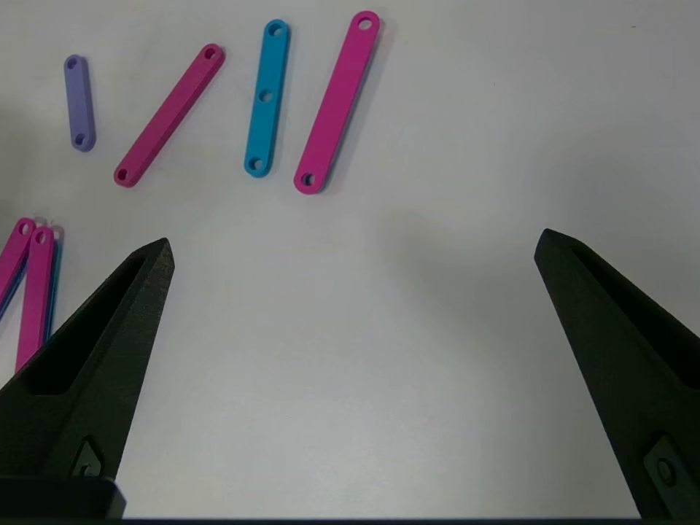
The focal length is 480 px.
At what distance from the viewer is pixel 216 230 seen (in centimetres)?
33.1

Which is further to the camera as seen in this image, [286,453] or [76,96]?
[76,96]

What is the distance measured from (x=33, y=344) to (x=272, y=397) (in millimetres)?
192

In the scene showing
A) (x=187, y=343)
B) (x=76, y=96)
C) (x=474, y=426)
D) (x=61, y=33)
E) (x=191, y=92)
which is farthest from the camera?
(x=61, y=33)

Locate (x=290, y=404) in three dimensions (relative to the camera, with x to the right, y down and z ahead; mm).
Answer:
(-38, 89, 296)

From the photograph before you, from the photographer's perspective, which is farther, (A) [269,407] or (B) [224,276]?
(B) [224,276]

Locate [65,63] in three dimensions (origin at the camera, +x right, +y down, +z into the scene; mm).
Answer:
(-245, -171, 392)

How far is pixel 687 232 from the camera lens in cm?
26.9

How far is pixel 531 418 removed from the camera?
26.6cm

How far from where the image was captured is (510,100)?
0.993 ft

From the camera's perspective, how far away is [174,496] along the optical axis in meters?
0.301

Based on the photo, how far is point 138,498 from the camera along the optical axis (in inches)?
12.06

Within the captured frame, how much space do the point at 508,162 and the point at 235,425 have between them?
0.238 meters

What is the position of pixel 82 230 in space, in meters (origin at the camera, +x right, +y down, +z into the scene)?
(-0.210, -0.025, 0.357)

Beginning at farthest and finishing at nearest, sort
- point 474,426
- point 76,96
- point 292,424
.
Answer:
point 76,96 → point 292,424 → point 474,426

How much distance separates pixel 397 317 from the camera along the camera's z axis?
293 mm

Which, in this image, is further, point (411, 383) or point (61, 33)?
point (61, 33)

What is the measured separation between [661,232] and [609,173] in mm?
43

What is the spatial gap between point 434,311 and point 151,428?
20.6 cm

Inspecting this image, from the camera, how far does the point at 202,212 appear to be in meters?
0.336

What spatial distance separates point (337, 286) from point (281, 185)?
0.082 metres

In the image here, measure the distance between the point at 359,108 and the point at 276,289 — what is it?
13.5 centimetres

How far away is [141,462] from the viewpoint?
311 mm
